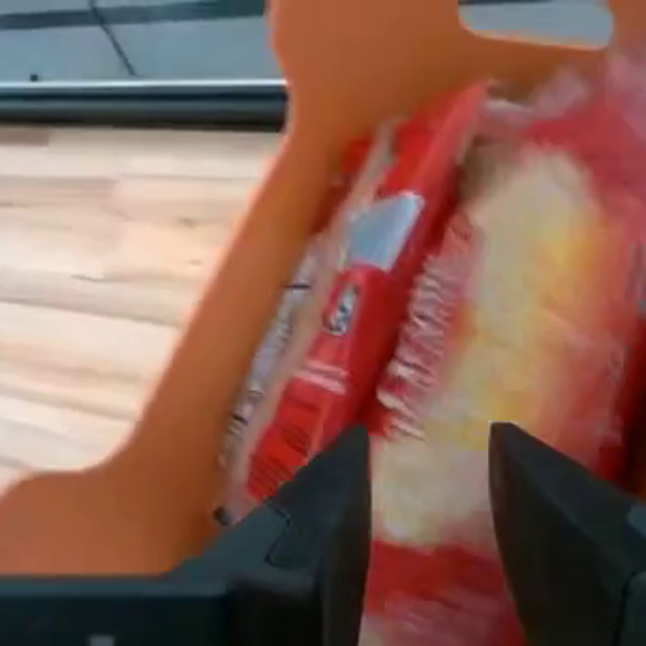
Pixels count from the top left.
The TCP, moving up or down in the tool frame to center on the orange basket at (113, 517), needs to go 9 centimetres down.
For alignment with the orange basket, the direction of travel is left.
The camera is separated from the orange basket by 23 centimetres.
